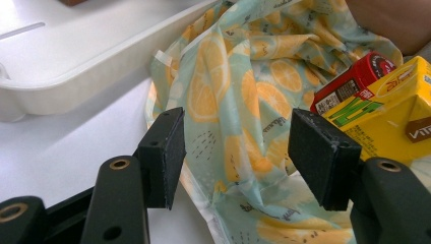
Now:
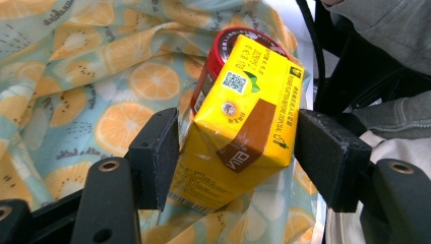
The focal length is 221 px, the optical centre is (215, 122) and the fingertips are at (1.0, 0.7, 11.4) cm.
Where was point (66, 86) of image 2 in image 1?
[252, 55]
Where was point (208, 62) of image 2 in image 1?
[354, 71]
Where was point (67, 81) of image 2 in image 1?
[254, 52]
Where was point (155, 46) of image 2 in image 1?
[297, 49]
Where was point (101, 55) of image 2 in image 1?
[275, 41]
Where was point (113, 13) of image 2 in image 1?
[279, 18]
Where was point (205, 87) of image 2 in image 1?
[343, 90]
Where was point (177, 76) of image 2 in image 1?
[300, 78]
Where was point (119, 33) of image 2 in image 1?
[271, 32]
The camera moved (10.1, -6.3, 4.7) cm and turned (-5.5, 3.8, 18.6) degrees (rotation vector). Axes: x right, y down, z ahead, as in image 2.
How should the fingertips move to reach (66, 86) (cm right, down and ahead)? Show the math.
Match in image 1: (252, 55)
Lens distortion: small
Without the rotation = (252, 55) rotated by (5.5, -3.8, -18.6) degrees = (211, 26)
Parallax in x = 211 - 66 = 145 px
Pixels from centre = 211 - 215 = -4 px
Depth = (focal length · move right - pixels from centre · move ahead) / parallax = (221 · 10.1 - (-4) · 4.7) / 145 = (2232.1 - (-18.8)) / 145 = 2250.9 / 145 = 15.5 cm
Right of the camera = (x - centre x) · depth / focal length = (66 - 215) · 15.5 / 221 = -10.5 cm
Down from the camera = (y - centre y) · depth / focal length = (86 - 122) · 15.5 / 221 = -2.5 cm
From the fingertips = (right, down, depth) - fingertips = (-10.5, -2.5, 15.5) - (1.0, 0.7, 11.4) = (-11.5, -3.2, 4.1) cm
Would the fingertips close on that exact spot? no
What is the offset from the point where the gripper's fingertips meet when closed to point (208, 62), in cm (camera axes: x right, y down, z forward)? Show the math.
Match in image 1: (354, 71)
Lens distortion: small
Without the rotation = (354, 71) rotated by (5.5, -3.8, -18.6) degrees = (313, 11)
Parallax in x = 313 - 208 = 105 px
Pixels from centre = 313 - 215 = 98 px
Depth = (focal length · move right - pixels from centre · move ahead) / parallax = (221 · 10.1 - 98 · 4.7) / 105 = (2232.1 - 460.6) / 105 = 1771.5 / 105 = 16.9 cm
Right of the camera = (x - centre x) · depth / focal length = (208 - 215) · 16.9 / 221 = -0.5 cm
Down from the camera = (y - centre y) · depth / focal length = (62 - 122) · 16.9 / 221 = -4.6 cm
From the fingertips = (right, down, depth) - fingertips = (-0.5, -4.6, 16.9) - (1.0, 0.7, 11.4) = (-1.5, -5.3, 5.5) cm
Would the fingertips close on that exact spot? no
